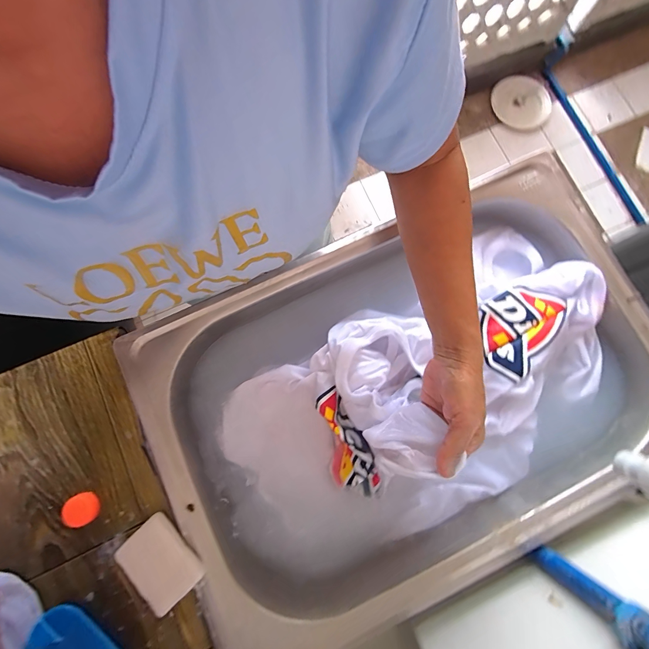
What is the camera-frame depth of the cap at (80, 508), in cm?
35.0
